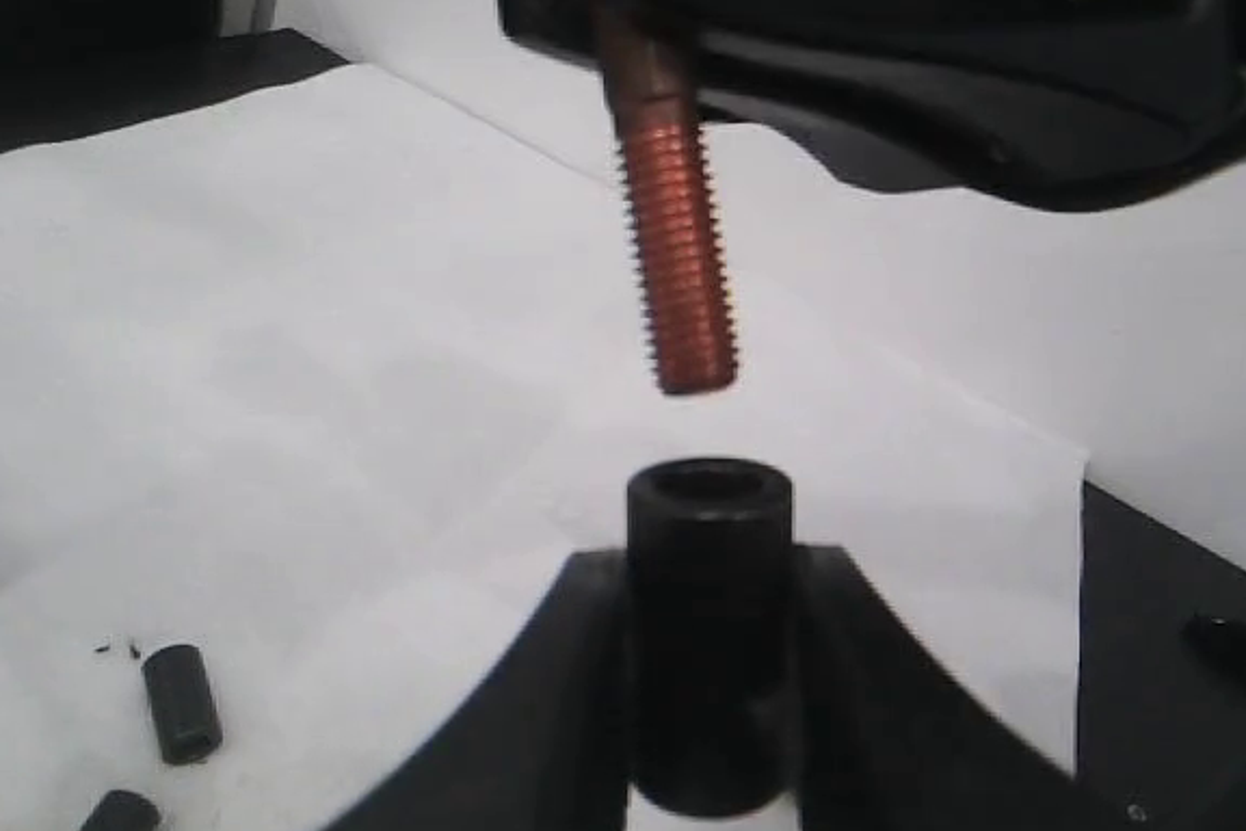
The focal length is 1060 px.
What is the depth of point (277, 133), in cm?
64.3
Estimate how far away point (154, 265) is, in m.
0.51
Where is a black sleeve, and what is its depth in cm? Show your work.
Pixel: (710, 663)
Edge pixels: (709, 459), (714, 818)
Span in pixels = √((714 - 709)² + (818 - 459)²) = 359 px
Actual span ≈ 3.6 cm
Distance from the camera = focal length · actual span / span in pixels = 1060 · 3.6 / 359 = 10.6 cm
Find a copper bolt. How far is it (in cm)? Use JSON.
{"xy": [673, 247], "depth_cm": 10.3}
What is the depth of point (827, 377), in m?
0.67
